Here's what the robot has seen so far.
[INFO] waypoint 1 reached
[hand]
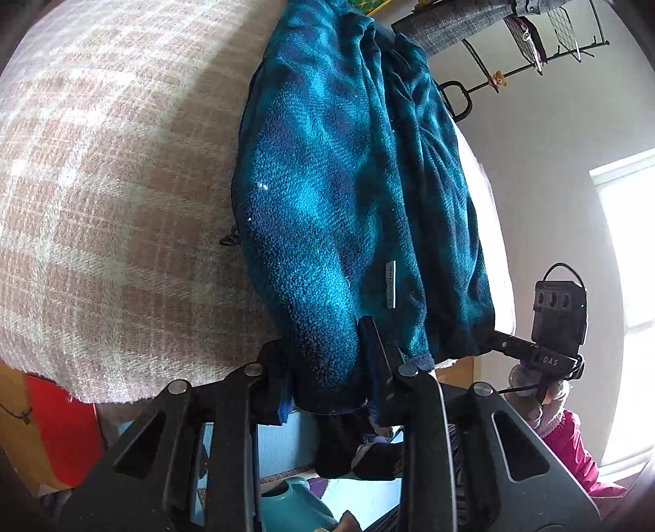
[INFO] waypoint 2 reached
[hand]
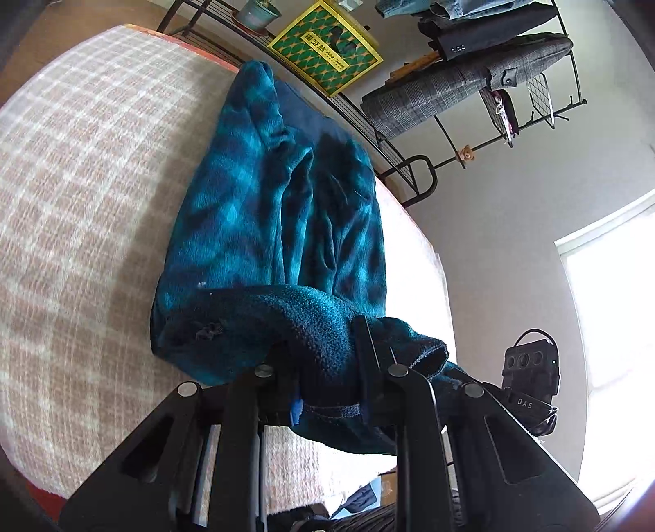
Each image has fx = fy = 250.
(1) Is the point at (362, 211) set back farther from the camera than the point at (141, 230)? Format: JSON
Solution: {"value": true}
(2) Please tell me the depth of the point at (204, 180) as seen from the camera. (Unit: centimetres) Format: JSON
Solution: {"value_cm": 21.3}
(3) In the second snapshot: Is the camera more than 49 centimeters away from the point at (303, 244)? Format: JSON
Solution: {"value": false}
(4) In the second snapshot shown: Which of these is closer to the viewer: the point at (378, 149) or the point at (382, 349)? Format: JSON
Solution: {"value": "point at (382, 349)"}
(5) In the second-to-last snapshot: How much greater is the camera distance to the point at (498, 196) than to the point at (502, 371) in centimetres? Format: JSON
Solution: {"value_cm": 17.7}
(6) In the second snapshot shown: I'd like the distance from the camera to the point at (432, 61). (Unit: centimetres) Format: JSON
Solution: {"value_cm": 66.7}
